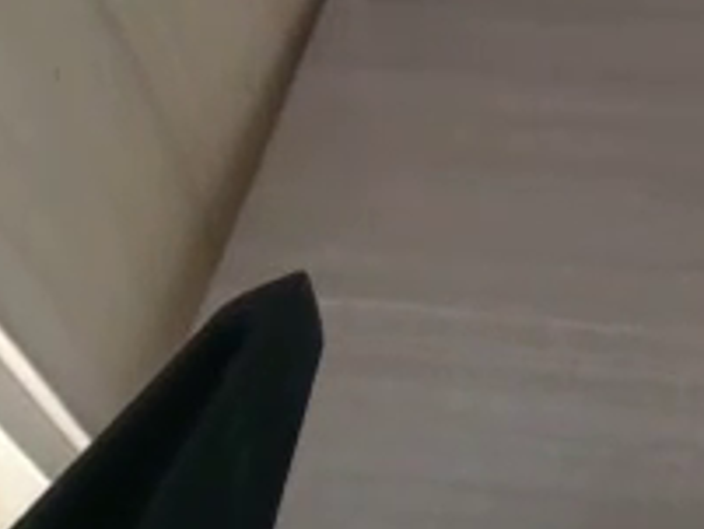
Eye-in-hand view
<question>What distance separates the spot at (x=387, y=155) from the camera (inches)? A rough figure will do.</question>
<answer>around 22 inches</answer>
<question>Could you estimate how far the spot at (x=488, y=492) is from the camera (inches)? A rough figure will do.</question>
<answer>around 17 inches</answer>
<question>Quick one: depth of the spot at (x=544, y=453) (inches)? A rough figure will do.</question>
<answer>around 17 inches</answer>
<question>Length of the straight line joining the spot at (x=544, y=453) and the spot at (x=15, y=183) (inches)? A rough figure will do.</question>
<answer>around 8 inches</answer>
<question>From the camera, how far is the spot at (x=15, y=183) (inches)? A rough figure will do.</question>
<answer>around 17 inches</answer>
